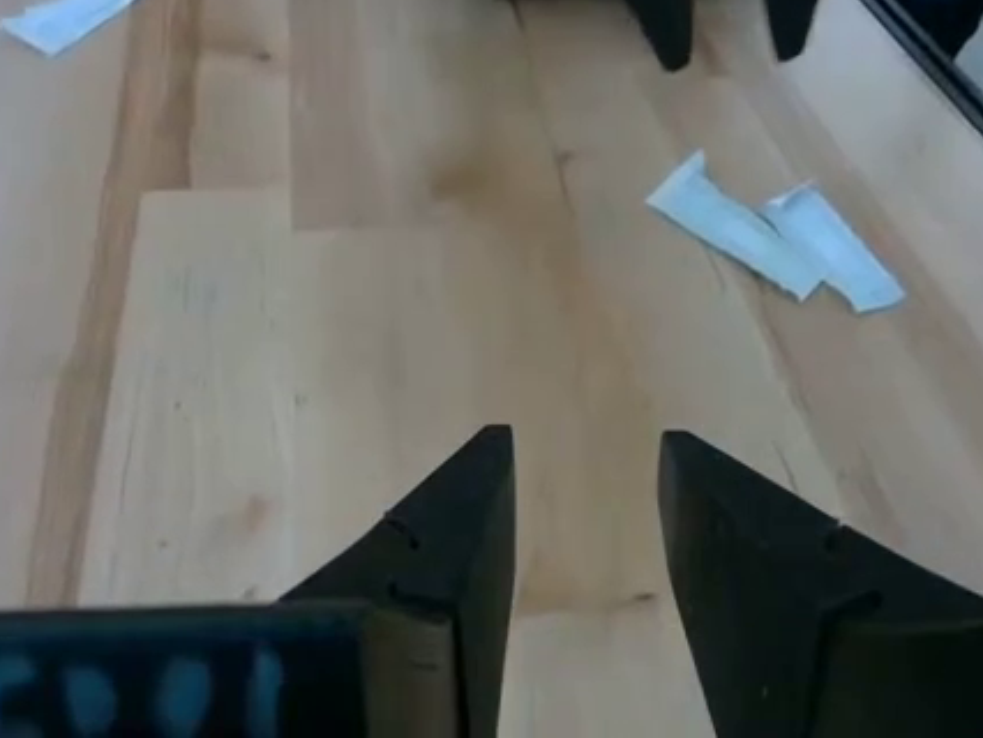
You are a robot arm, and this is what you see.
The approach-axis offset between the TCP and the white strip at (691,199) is 15.5 cm.
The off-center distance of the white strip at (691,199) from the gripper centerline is 4.5 cm right.
